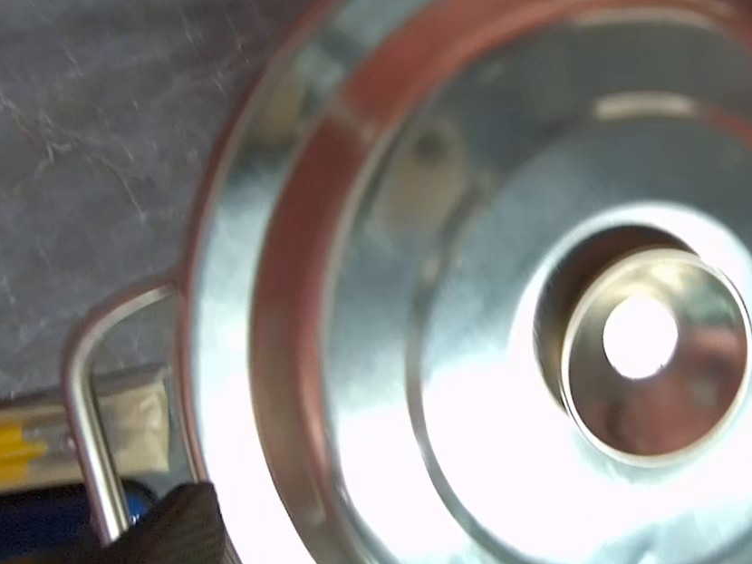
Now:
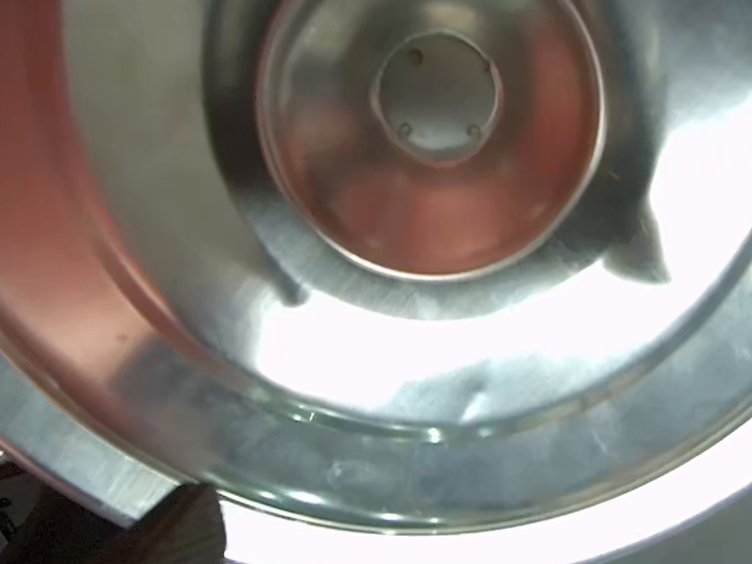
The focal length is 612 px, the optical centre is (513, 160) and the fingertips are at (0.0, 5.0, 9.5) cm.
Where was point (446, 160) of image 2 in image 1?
[645, 380]
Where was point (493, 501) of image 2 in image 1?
out of view
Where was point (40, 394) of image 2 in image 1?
[304, 561]
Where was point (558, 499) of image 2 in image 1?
out of view
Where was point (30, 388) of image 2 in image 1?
[298, 546]
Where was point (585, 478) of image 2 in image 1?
out of view
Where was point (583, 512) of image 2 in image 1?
out of view
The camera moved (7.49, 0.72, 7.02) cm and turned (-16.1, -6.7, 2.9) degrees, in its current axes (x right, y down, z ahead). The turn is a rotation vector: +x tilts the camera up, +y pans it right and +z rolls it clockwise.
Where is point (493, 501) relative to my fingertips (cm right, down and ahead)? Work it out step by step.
Same point in image 1: out of view, so can't triangulate
Estimated depth ≈ 15.5 cm
Right of the camera ≈ -0.5 cm
Down from the camera ≈ 8.1 cm
From the fingertips = (right, down, depth) - fingertips = (-0.5, 8.1, 15.5) - (0.0, 5.0, 9.5) = (-0.5, 3.1, 6.0) cm
If I closed now, would that point be between the fingertips? no
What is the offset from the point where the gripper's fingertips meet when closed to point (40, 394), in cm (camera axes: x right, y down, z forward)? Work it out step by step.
Same point in image 1: (304, 561)
Lens distortion: small
Corrected for the turn = (304, 561) rotated by (16.1, 6.7, -2.9) degrees = (415, 348)
Disparity in x = 415 - 40 = 375 px
Pixels from centre = 415 - 513 = -98 px
Depth = (focal length × move right - pixels from centre × move ahead) / disparity = (612 × 7.49 - (-98) × 7.02) / 375 = (4583.88 - (-687.96)) / 375 = 5271.84 / 375 = 14.1 cm
Right of the camera ≈ -10.9 cm
Down from the camera ≈ 5.1 cm
From the fingertips = (right, down, depth) - fingertips = (-10.9, 5.1, 14.1) - (0.0, 5.0, 9.5) = (-10.9, 0.1, 4.6) cm
If I closed now, would that point be between the fingertips? no
